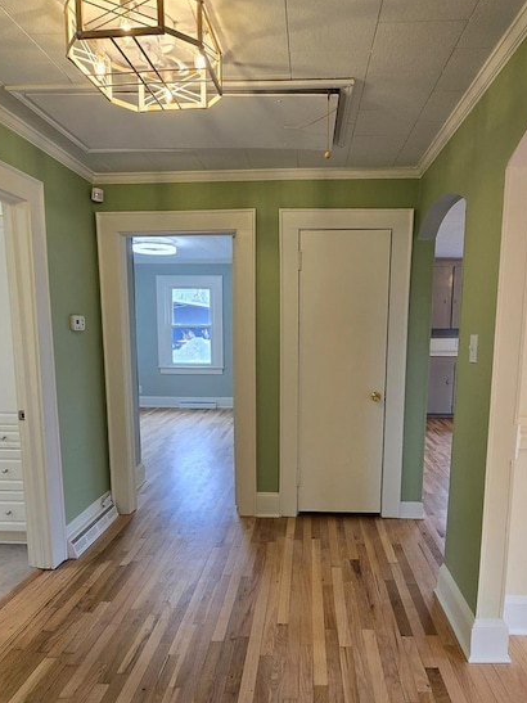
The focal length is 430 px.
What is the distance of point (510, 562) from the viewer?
1819 mm

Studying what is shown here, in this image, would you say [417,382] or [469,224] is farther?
[417,382]

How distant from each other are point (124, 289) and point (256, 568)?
210 cm

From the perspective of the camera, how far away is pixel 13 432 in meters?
2.81

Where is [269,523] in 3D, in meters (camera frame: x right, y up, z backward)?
(0.05, -1.28, -3.01)

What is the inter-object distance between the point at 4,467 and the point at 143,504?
3.53 ft

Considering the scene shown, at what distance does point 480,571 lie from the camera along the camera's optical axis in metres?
1.66

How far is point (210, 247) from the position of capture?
6223 millimetres

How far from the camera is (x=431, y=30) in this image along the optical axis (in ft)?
5.02

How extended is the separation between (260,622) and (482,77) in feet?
8.49

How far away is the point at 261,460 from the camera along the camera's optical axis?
313cm

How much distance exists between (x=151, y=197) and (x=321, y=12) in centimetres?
187

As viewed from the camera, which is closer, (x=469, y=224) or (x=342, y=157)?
(x=469, y=224)

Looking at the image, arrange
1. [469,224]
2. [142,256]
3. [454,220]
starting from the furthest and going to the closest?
[142,256]
[454,220]
[469,224]

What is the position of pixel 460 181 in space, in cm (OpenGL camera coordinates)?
(97, 81, -208)

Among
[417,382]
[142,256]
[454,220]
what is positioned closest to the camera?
[417,382]

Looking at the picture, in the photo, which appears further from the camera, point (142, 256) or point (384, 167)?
point (142, 256)

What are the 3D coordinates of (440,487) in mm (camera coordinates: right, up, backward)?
(1631, -1268, -3682)

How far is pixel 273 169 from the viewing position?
2.93 m

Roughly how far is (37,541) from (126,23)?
2.56m

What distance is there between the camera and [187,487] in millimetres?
3819

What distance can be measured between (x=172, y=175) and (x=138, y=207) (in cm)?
33

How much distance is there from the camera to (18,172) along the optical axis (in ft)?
7.75
